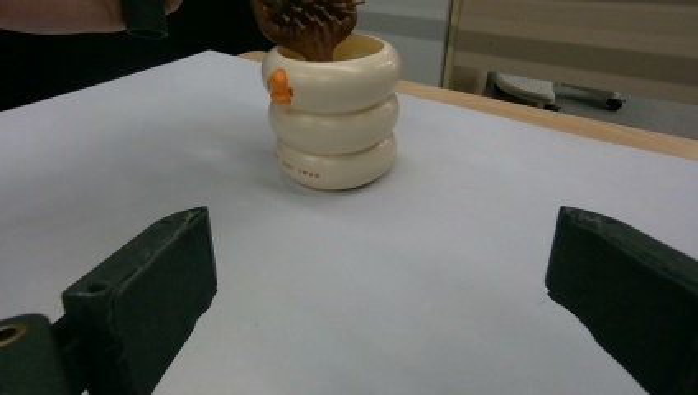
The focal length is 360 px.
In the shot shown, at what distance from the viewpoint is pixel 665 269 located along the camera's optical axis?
0.07m

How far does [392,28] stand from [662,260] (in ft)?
5.22

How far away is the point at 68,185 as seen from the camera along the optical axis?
301 millimetres

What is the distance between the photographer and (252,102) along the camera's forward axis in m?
0.43

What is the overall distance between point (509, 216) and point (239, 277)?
0.19m

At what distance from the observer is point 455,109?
1.327 ft

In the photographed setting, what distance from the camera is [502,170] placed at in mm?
303

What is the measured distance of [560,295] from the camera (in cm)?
8.9

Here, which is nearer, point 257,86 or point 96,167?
point 96,167

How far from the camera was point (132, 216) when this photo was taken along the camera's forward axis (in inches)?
10.49

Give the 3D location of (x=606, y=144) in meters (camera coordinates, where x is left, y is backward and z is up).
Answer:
(-0.243, -0.333, 0.051)

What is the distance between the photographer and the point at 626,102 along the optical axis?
1802mm

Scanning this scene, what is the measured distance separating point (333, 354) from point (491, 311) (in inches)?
3.50

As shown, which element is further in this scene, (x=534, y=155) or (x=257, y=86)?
(x=257, y=86)

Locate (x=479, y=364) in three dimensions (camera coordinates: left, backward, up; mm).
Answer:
(-64, -172, -80)

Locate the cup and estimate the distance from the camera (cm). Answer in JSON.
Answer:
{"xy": [333, 114], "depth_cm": 24.4}

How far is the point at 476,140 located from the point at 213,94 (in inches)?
12.92

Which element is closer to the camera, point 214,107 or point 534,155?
point 534,155
